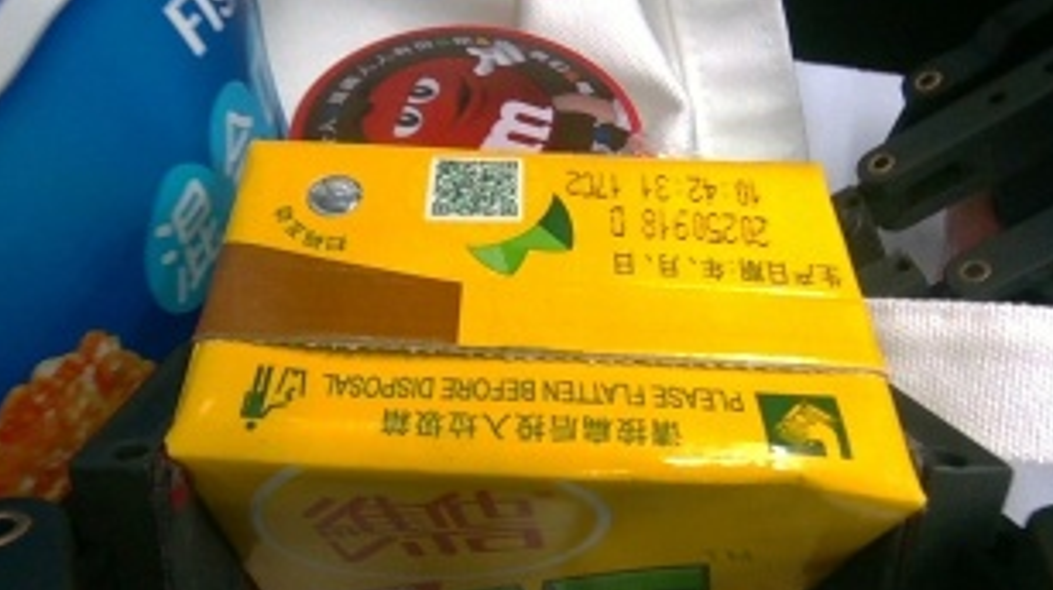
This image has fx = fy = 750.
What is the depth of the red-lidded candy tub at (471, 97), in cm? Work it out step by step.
Real span ≈ 5.8 cm
Edges: (316, 79), (624, 93)
Span in the image = sqrt((624 - 316)^2 + (93 - 79)^2) = 308 px
Depth = focal length * real span / span in the image = 750 * 5.8 / 308 = 14.1 cm
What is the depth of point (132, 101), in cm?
7.5
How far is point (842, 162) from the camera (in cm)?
23.5
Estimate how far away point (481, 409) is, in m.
0.060
